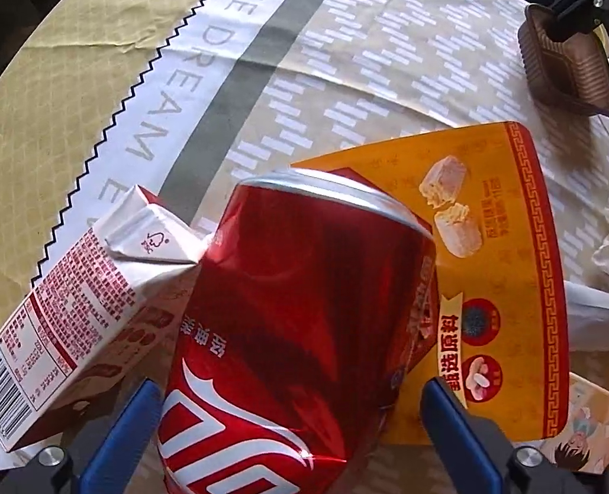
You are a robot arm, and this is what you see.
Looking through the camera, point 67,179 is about 7.1 inches away.
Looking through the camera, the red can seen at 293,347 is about 3.7 inches away.
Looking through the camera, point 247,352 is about 3.8 inches away.
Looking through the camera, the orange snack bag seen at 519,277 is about 4.8 inches away.
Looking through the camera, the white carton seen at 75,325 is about 4.2 inches away.
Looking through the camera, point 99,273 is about 4.3 inches away.
